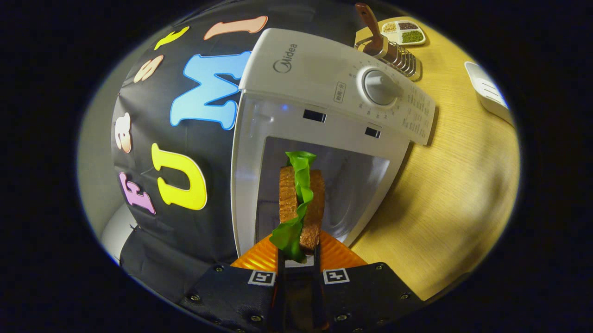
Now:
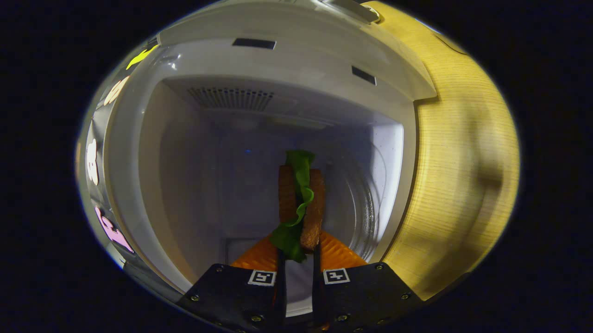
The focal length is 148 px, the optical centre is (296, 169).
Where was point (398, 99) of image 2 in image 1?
[393, 145]
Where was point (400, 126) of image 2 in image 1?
[387, 162]
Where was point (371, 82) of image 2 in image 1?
[376, 137]
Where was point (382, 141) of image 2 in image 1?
[377, 162]
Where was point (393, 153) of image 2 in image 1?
[380, 172]
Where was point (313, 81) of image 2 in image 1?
[340, 145]
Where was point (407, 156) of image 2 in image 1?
[388, 176]
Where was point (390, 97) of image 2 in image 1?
[385, 145]
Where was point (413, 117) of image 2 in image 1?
[402, 154]
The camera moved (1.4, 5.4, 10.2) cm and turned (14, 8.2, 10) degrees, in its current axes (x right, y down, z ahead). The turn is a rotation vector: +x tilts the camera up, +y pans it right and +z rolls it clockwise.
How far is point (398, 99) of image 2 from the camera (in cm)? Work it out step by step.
Same point in image 1: (393, 145)
Lens distortion: too large to triangulate
Depth by eye ≈ 8.9 cm
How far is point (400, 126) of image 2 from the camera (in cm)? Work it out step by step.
Same point in image 1: (387, 162)
Lens distortion: too large to triangulate
Depth by eye ≈ 10.1 cm
